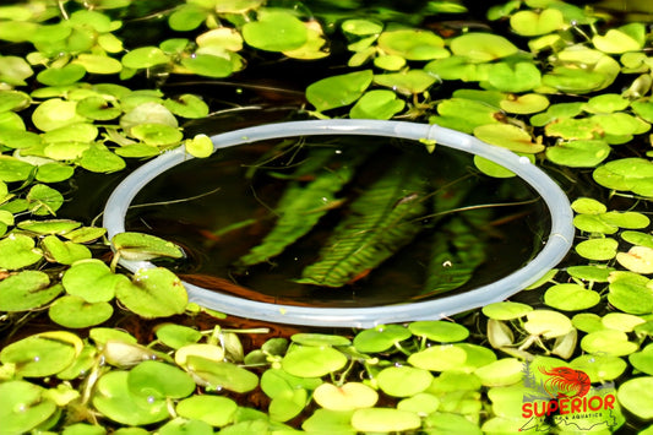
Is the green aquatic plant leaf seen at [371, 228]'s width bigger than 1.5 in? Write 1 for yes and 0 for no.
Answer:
0
